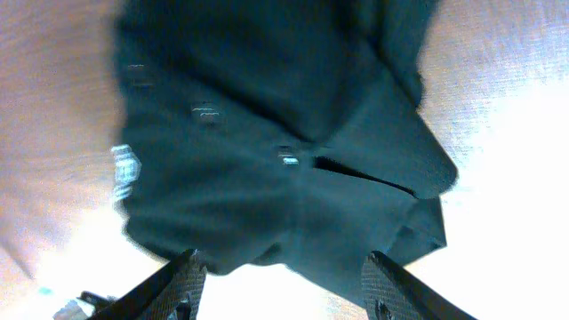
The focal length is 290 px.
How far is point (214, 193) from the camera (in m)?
0.23
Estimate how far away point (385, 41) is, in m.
0.15
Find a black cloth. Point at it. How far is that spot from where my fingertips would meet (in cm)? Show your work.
Where the fingertips would meet: pixel (281, 264), depth ~ 9.5 cm
Black cloth: pixel (299, 170), depth ~ 20.1 cm
Forward = object depth - fingertip depth = 20.1 - 9.5 = 10.6 cm
Right of the fingertips ~ 1.2 cm
Down from the fingertips ~ -2.7 cm
Distance = sqrt(forward**2 + right**2 + down**2) = sqrt(10.6**2 + 1.2**2 + (-2.7)**2) = 11.0 cm
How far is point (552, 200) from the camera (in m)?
0.15
